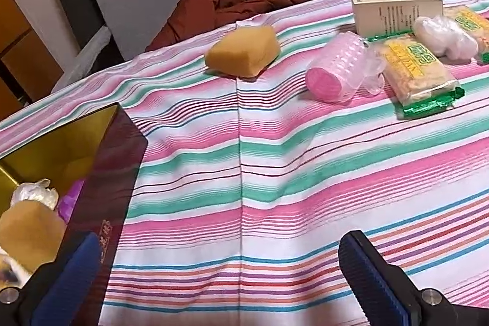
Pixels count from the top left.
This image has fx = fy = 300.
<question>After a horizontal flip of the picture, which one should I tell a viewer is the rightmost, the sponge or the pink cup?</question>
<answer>The sponge</answer>
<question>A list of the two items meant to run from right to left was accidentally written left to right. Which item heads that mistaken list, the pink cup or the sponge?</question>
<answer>The sponge</answer>
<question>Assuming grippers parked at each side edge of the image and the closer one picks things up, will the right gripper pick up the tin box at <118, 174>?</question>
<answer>No</answer>
